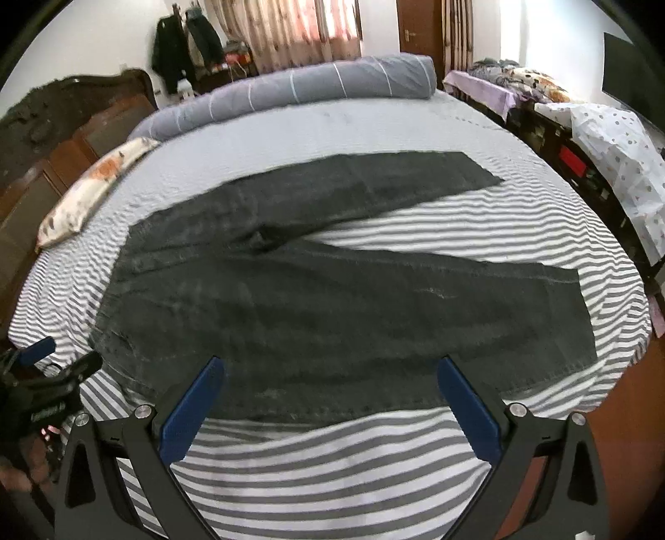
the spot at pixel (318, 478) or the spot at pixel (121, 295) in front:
the spot at pixel (318, 478)
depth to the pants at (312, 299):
12 inches
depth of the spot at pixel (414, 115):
28 inches
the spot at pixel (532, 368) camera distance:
8 inches
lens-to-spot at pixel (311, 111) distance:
31 inches
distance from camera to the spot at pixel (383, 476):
6 inches
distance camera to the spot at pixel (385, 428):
7 inches
